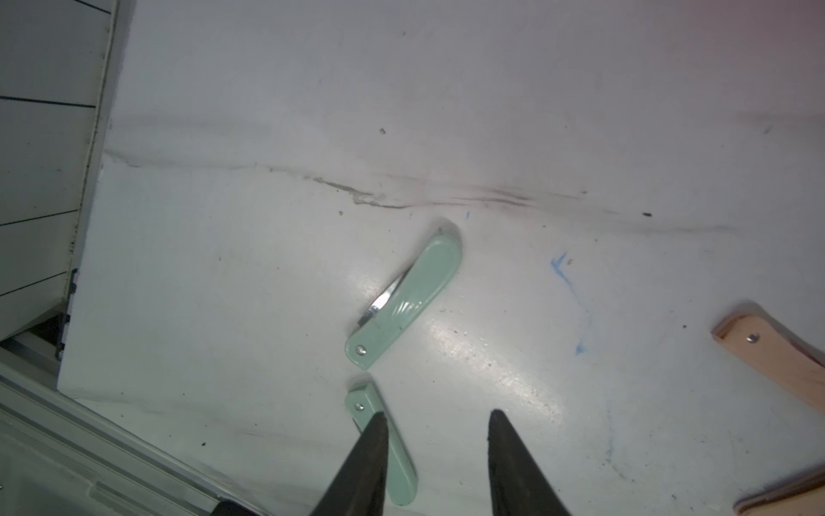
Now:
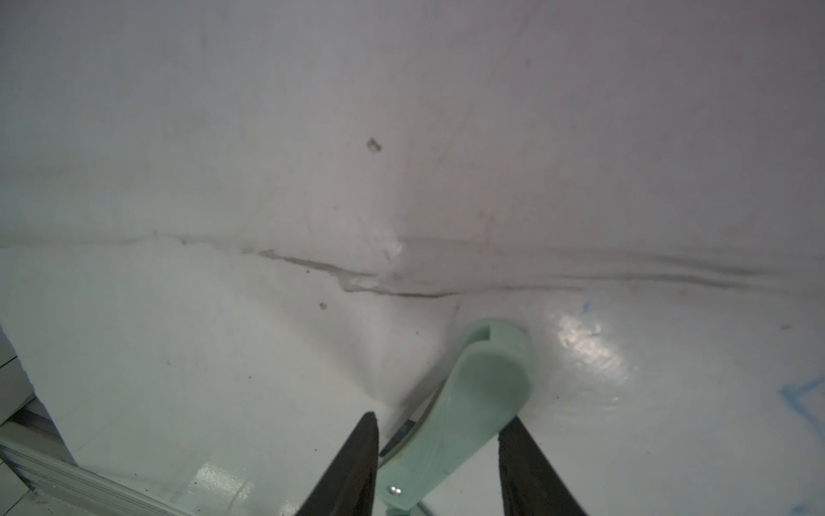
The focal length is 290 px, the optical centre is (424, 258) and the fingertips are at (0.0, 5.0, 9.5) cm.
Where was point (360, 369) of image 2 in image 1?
[352, 256]
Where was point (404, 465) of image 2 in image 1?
[375, 323]
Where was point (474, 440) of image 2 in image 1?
[425, 299]
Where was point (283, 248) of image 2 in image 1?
[328, 177]
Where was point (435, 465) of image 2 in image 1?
[395, 322]
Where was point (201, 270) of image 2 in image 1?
[275, 187]
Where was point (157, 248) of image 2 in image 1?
[252, 173]
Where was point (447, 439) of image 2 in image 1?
[408, 300]
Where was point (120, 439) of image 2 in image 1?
[129, 346]
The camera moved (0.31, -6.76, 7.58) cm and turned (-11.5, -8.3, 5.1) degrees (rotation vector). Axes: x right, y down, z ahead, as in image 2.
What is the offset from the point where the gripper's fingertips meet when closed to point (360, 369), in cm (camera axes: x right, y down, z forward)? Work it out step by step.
Same point in image 1: (352, 256)
Lens distortion: small
Corrected for the turn = (352, 256) rotated by (11.5, 8.3, -5.1) degrees = (392, 202)
Parallax in y = 202 - 369 = -167 px
Pixels from centre = 202 - 258 = -56 px
Depth = (focal length · move down - pixels from centre · move ahead) / parallax = (290 · (-6.76) - (-56) · 7.58) / (-167) = (-1960.4 - (-424.48)) / (-167) = -1535.92 / (-167) = 9.2 cm
Right of the camera ≈ -2.0 cm
Down from the camera ≈ 3.3 cm
From the fingertips = (right, down, depth) - fingertips = (-2.0, 3.3, 9.2) - (0.0, 5.0, 9.5) = (-2.0, -1.7, -0.3) cm
Between the fingers? maybe
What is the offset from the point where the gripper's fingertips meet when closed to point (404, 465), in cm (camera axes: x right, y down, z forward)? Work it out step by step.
Same point in image 1: (375, 323)
Lens distortion: small
Corrected for the turn = (375, 323) rotated by (11.5, 8.3, -5.1) degrees = (421, 265)
Parallax in y = 265 - 465 = -200 px
Pixels from centre = 265 - 258 = 7 px
Depth = (focal length · move down - pixels from centre · move ahead) / parallax = (290 · (-6.76) - 7 · 7.58) / (-200) = (-1960.4 - 53.06) / (-200) = -2013.46 / (-200) = 10.1 cm
Right of the camera ≈ -0.7 cm
Down from the camera ≈ 6.7 cm
From the fingertips = (right, down, depth) - fingertips = (-0.7, 6.7, 10.1) - (0.0, 5.0, 9.5) = (-0.7, 1.7, 0.6) cm
Between the fingers? maybe
